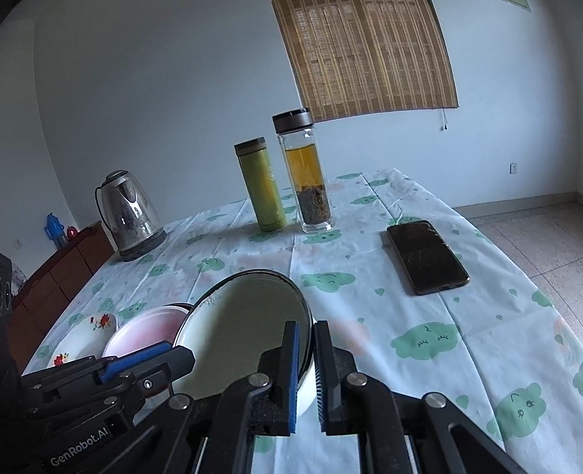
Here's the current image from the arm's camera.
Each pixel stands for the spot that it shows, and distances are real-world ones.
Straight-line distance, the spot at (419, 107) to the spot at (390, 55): 0.43 metres.
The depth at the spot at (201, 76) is 1.50 metres.
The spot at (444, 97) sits 1.45 metres from the camera.
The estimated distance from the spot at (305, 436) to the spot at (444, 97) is 2.08 metres.
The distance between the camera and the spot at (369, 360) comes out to 0.21 metres.
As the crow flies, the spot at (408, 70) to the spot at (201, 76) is 1.45 metres.
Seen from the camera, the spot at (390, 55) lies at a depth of 1.38 metres.
